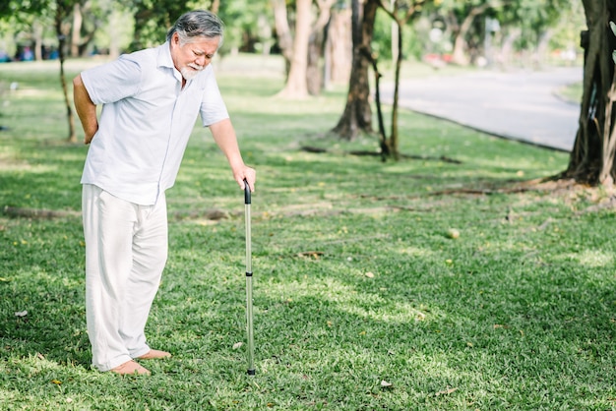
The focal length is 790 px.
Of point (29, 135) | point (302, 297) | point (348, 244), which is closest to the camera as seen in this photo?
point (302, 297)

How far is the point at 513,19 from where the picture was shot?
200 feet

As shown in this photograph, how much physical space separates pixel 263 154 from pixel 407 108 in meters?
11.5

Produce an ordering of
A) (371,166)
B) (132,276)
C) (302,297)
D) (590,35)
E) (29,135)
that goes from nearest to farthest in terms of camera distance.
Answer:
(132,276) → (302,297) → (590,35) → (371,166) → (29,135)

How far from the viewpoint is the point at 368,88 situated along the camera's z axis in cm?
1588

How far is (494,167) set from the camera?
12.4 meters

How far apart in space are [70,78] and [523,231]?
3202 centimetres

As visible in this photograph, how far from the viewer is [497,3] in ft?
191

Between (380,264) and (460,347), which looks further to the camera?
(380,264)

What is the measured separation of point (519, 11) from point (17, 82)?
121 ft

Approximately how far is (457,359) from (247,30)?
76728mm

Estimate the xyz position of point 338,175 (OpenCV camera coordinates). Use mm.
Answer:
(452, -452, 11867)

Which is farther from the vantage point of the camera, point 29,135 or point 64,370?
point 29,135

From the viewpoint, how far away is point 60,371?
445cm

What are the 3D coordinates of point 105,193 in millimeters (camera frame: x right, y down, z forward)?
(-1049, -64, 4090)

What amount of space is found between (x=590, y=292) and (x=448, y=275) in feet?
3.63

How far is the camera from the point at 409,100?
2803 centimetres

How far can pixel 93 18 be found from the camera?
5791 centimetres

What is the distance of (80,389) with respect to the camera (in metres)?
4.21

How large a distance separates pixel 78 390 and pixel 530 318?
3.06 meters

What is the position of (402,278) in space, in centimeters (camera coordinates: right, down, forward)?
(77, 59, 638)

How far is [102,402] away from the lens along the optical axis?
13.4ft

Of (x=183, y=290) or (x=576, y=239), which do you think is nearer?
(x=183, y=290)
